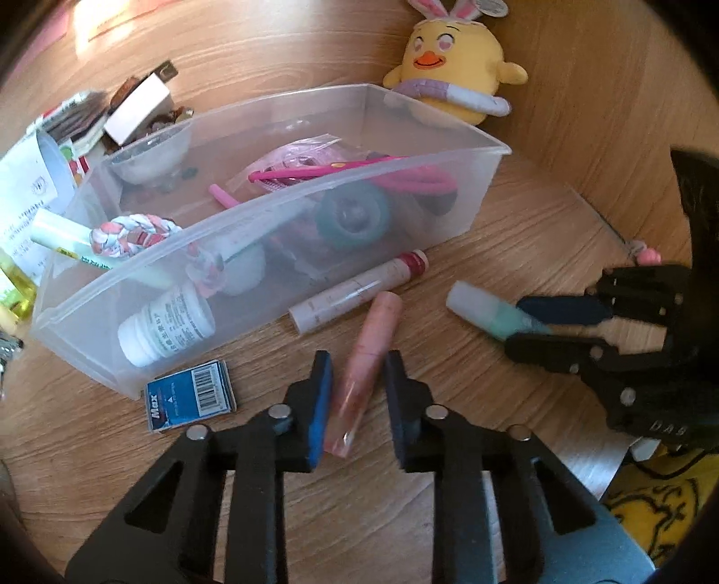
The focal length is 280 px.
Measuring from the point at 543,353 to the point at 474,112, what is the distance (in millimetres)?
293

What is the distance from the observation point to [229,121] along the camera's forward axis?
6.69 inches

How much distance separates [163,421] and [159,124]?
26.2cm

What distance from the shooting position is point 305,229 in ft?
0.341

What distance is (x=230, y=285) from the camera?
0.103m

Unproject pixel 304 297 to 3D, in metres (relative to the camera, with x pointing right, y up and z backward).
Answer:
(-0.028, -0.004, -0.142)

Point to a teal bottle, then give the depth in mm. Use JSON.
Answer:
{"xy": [490, 312], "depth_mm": 131}

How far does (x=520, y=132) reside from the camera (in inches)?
12.08

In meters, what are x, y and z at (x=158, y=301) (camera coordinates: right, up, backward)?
(-0.075, -0.004, -0.083)

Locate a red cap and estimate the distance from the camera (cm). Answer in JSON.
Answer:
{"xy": [414, 262], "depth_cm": 15.3}

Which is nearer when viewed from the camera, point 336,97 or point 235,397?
point 235,397

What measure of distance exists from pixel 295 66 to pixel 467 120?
0.772 feet

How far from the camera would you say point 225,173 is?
0.201 m

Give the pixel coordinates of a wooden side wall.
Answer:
(607, 90)

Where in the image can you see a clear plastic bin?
(135,378)

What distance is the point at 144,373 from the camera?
0.339 feet

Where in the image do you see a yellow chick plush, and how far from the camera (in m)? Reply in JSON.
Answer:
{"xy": [454, 68], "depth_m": 0.232}

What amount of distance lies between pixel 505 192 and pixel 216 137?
0.887 feet

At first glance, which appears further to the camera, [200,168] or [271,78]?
[271,78]

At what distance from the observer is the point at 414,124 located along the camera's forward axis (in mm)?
190

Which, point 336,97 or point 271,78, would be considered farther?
point 271,78

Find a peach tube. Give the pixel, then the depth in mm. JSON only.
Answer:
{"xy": [366, 364], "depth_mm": 119}

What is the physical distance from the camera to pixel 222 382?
112 millimetres
